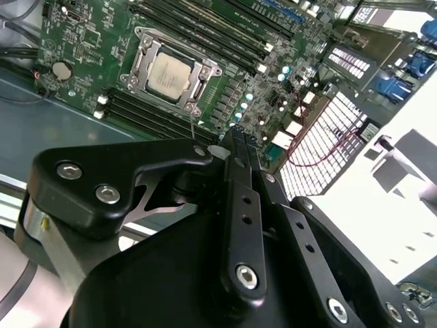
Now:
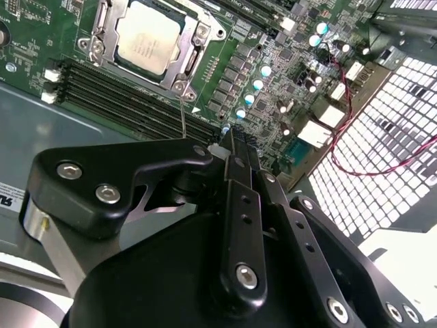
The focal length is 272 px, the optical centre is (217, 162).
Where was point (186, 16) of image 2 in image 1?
[195, 61]
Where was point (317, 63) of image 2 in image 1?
[285, 91]
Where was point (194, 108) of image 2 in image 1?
[200, 121]
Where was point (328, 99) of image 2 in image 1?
[292, 116]
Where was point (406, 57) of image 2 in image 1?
[338, 91]
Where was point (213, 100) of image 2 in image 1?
[213, 116]
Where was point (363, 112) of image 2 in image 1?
[313, 125]
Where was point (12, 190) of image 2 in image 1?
hidden
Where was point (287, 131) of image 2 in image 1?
[265, 137]
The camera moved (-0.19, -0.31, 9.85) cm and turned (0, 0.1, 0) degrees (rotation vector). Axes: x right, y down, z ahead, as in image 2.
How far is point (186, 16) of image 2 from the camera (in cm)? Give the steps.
In image 1: (195, 61)
Lens distortion: small
Corrected for the turn = (195, 61) rotated by (0, -0.1, 0) degrees = (195, 61)
Parallax in y = 61 - 16 = 45 px
Pixels from centre = 61 - 162 = -101 px
Depth = (focal length × move down - pixels from centre × move ahead) / parallax = (272 × (-0.31) - (-101) × 9.85) / 45 = (-84.32 - (-994.85)) / 45 = 910.53 / 45 = 20.2 cm
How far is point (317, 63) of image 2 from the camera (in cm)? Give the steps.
In image 1: (285, 91)
Lens distortion: small
Corrected for the turn = (285, 91) rotated by (0, -0.1, 0) degrees = (284, 91)
Parallax in x = 284 - 317 = -33 px
Pixels from centre = 284 - 217 = 67 px
Depth = (focal length × move right - pixels from centre × move ahead) / parallax = (272 × (-0.19) - 67 × 9.85) / (-33) = (-51.68 - 659.95) / (-33) = -711.63 / (-33) = 21.6 cm
